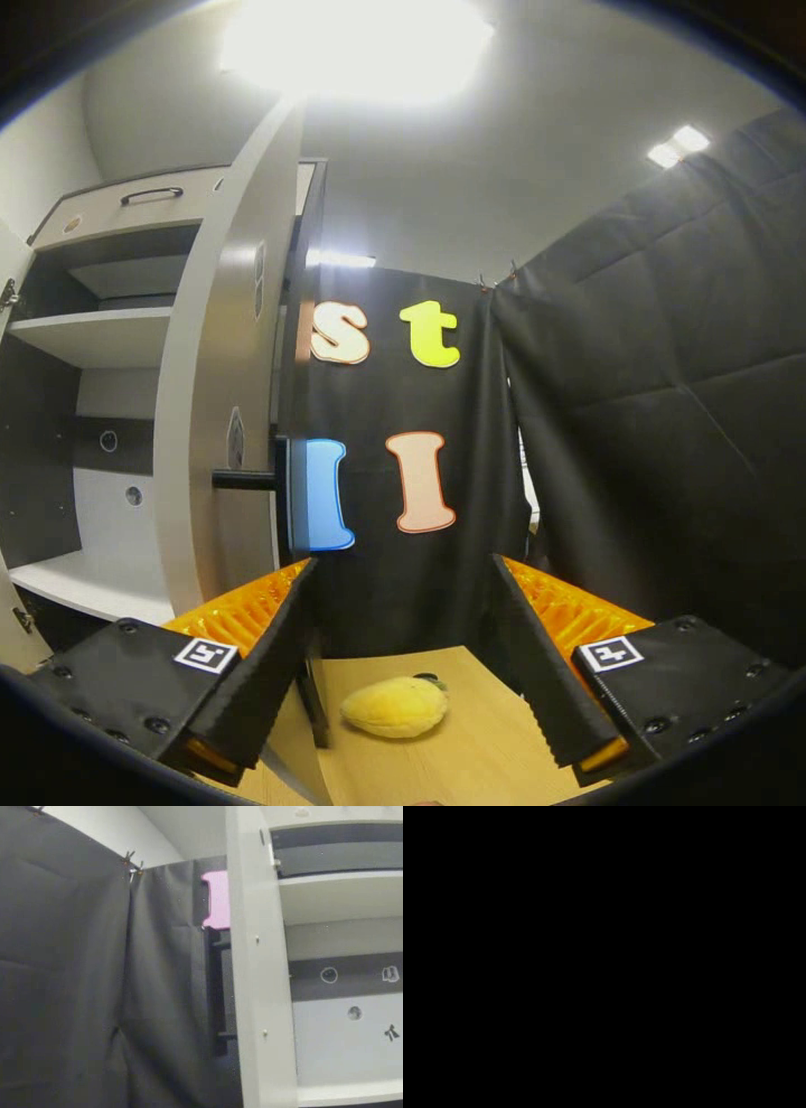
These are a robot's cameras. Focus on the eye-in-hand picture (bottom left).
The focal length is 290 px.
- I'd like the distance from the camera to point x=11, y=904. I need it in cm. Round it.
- Depth: 77 centimetres.
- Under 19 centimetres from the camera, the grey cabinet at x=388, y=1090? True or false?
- False
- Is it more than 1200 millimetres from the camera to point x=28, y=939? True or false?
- False
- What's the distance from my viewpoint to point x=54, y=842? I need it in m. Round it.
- It's 0.96 metres away.
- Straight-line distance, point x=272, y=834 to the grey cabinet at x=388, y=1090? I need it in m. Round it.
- Best guess: 0.66 metres.
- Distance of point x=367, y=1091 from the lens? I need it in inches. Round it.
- Estimated at 16 inches.
